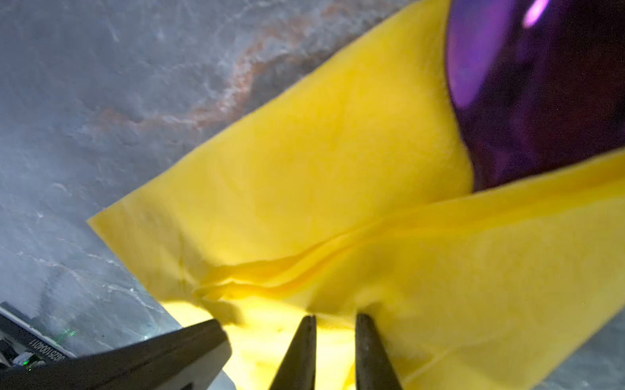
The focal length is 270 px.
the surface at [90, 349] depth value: 24.7 cm.
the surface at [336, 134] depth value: 6.8 cm.
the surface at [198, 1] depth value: 7.0 cm.
